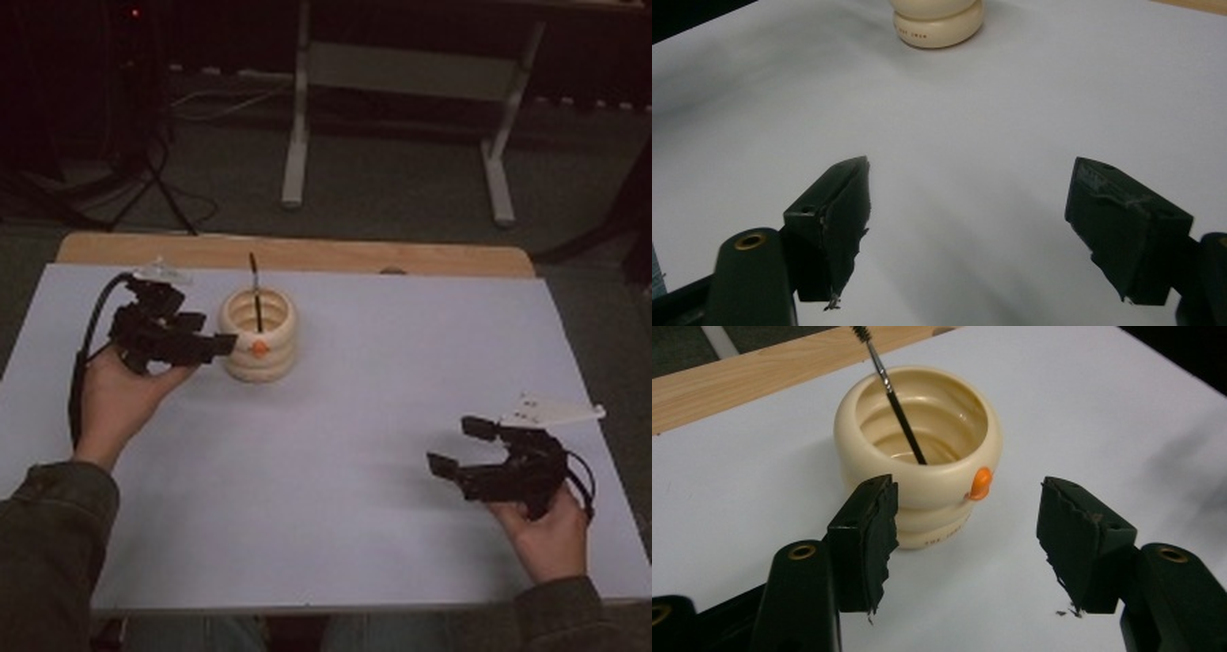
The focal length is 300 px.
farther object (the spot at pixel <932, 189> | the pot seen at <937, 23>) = the pot seen at <937, 23>
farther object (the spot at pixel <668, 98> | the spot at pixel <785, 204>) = the spot at pixel <668, 98>
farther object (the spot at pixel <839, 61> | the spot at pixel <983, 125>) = the spot at pixel <839, 61>
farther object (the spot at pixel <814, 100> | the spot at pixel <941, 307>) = the spot at pixel <814, 100>
